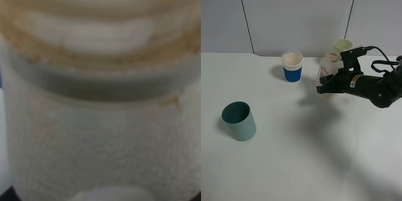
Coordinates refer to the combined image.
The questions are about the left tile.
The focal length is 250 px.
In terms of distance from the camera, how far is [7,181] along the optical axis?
15.2 cm

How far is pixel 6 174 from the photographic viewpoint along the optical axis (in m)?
0.155

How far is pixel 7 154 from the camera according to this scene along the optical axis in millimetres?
162

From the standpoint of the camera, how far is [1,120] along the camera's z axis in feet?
0.588

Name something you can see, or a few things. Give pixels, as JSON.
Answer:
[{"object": "bottle", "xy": [105, 125]}]

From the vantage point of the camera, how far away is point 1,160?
0.160m
